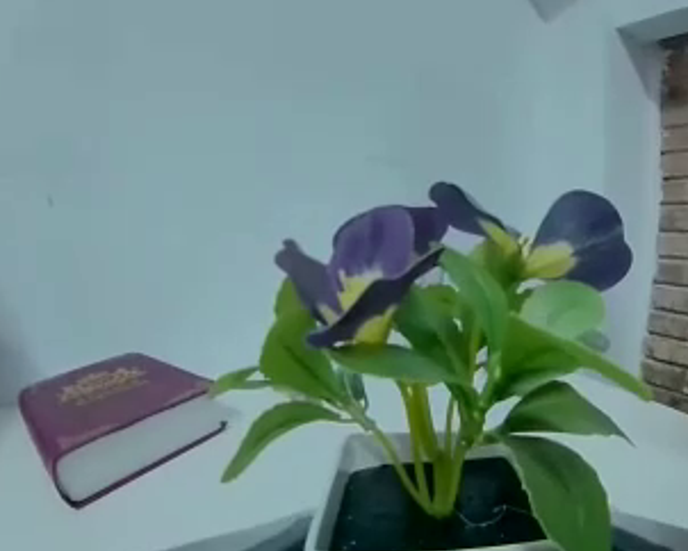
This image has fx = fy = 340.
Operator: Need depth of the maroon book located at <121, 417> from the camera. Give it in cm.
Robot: 25.1cm
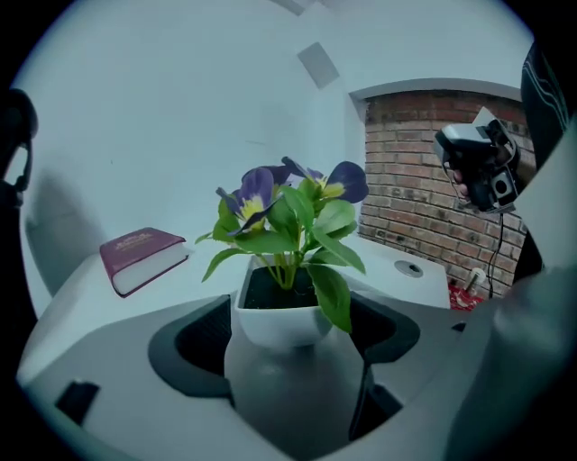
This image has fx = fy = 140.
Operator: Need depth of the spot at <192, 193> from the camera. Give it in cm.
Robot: 35.5cm
